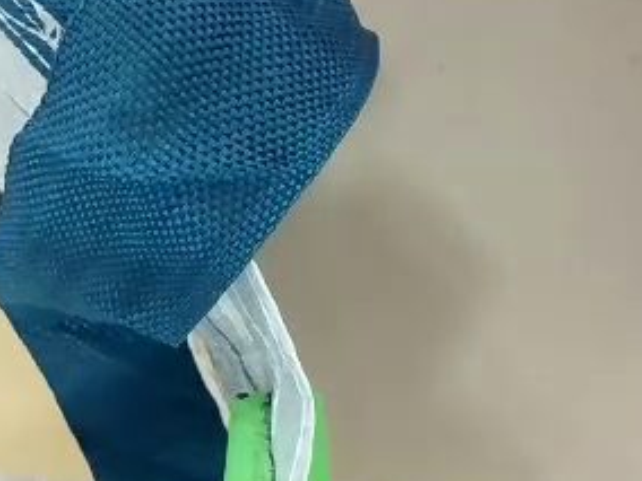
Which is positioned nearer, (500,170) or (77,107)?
(77,107)

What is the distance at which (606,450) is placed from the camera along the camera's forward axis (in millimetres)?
352

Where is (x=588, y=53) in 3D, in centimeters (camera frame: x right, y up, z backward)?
(12.1, 8.2, -34.7)

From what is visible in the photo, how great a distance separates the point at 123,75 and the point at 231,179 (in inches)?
0.83

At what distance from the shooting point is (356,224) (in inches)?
13.95

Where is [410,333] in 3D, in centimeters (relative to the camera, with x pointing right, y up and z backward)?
(3.9, -4.0, -35.4)

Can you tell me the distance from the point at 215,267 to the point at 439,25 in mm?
257

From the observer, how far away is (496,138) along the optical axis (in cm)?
35.1

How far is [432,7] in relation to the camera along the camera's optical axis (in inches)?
13.77

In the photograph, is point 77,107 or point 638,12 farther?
point 638,12

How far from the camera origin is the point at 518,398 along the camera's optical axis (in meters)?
0.35

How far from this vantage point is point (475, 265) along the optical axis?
0.35m

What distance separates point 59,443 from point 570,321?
23.6 cm

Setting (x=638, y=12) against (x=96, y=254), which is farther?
(x=638, y=12)

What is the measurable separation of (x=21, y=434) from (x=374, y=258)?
180 mm

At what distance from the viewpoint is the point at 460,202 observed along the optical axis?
352mm

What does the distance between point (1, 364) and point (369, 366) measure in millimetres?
167

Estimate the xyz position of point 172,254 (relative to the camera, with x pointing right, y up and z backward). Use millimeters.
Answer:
(-22, -2, -120)

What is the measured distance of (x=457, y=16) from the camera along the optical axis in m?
0.35

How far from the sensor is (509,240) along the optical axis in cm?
35.2

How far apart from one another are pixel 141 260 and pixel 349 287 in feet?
0.78
